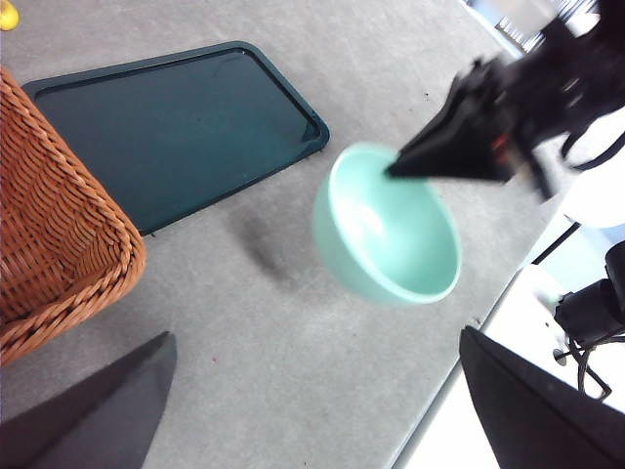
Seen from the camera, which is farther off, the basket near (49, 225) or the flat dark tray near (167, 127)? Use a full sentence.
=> Between the basket near (49, 225) and the flat dark tray near (167, 127), the object deeper in the scene is the flat dark tray.
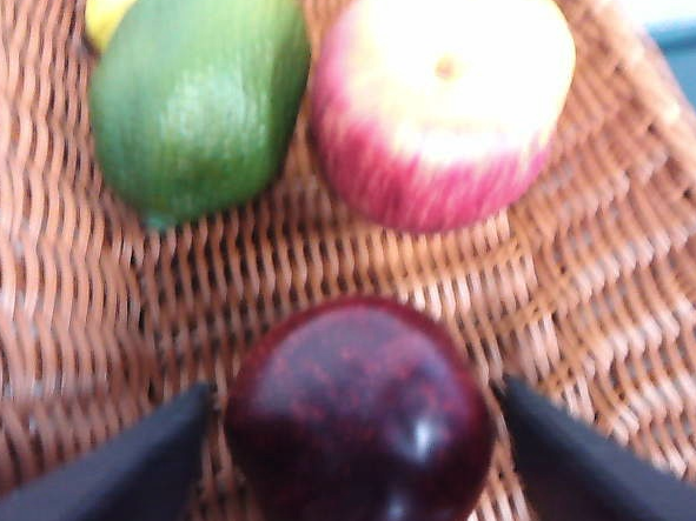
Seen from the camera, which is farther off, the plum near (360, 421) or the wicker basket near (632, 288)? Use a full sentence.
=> Between the plum near (360, 421) and the wicker basket near (632, 288), the object deeper in the scene is the wicker basket.
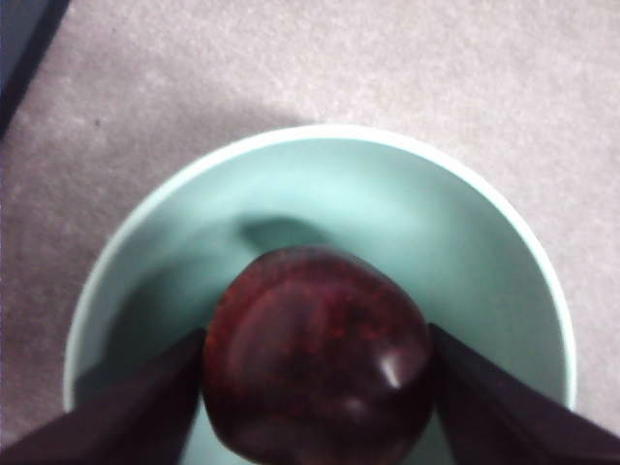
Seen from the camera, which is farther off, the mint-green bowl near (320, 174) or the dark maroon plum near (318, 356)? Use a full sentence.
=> Between the mint-green bowl near (320, 174) and the dark maroon plum near (318, 356), the object deeper in the scene is the mint-green bowl.
